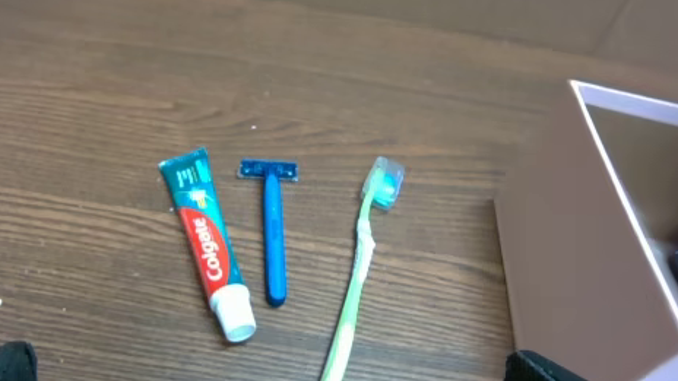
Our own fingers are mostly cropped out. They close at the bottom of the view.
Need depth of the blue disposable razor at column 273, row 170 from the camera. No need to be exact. approx. 13 inches
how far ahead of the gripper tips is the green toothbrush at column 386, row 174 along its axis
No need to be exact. approx. 10 inches
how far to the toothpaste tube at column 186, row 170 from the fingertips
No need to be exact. approx. 9 inches
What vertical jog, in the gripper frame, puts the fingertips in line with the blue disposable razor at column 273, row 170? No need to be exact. 2 inches down
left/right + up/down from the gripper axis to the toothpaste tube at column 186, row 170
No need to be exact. 2 inches left, then 2 inches down
